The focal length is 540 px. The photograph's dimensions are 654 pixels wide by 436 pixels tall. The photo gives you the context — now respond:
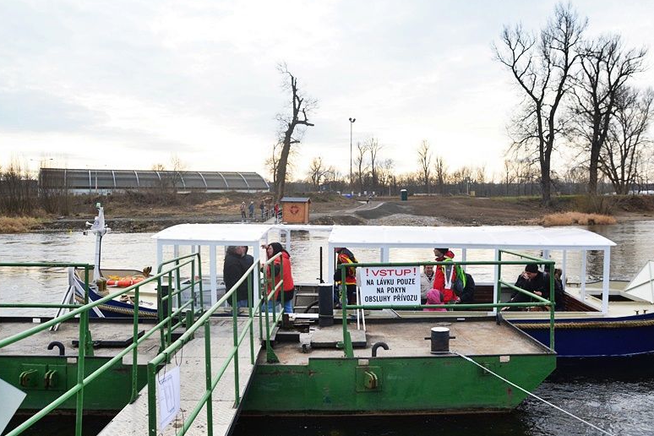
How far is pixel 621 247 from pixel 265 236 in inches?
1032

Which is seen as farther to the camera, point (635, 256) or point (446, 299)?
point (635, 256)

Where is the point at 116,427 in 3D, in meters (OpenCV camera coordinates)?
(-2.15, 2.14, 5.65)

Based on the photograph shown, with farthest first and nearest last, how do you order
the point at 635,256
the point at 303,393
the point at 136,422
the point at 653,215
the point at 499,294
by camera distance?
the point at 653,215 > the point at 635,256 > the point at 499,294 > the point at 303,393 > the point at 136,422

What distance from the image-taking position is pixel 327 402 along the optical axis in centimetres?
754

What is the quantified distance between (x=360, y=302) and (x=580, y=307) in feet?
18.3

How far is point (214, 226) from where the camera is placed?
41.5 feet

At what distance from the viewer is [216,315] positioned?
10273mm

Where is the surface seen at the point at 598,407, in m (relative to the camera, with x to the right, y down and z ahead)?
(4.50, 3.15, 8.91)

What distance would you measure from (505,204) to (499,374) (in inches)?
2434

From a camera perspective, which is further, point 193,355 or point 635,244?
point 635,244

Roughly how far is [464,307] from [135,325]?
15.2ft

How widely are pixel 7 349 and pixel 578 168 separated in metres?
62.9

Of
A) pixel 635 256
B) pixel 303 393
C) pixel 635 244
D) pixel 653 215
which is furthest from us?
pixel 653 215

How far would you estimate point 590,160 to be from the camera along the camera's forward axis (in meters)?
57.5

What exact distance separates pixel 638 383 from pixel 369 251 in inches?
756

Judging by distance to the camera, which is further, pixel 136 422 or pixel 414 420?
pixel 414 420

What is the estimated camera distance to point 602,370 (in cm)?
1041

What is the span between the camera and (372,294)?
332 inches

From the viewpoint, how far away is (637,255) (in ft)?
89.1

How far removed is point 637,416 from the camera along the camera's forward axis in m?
8.56

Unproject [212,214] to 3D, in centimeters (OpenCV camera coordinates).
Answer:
(-1222, -40, 5863)

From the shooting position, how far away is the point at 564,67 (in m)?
55.9
